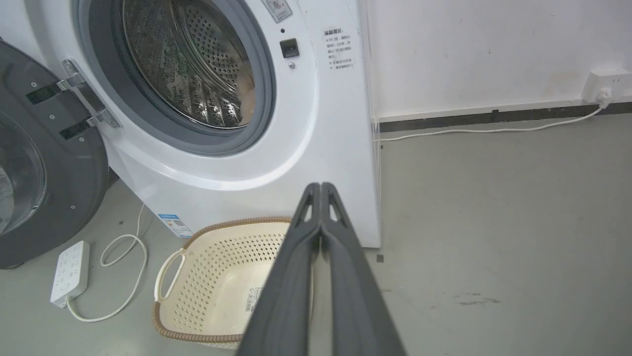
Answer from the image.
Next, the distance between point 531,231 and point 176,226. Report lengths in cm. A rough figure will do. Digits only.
91
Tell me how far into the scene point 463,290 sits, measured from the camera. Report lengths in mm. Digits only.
489
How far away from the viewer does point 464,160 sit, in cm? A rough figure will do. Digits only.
75
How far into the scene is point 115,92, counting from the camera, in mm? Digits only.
436
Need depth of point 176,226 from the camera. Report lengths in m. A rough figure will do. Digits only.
0.70
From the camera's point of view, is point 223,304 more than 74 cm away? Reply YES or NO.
NO.
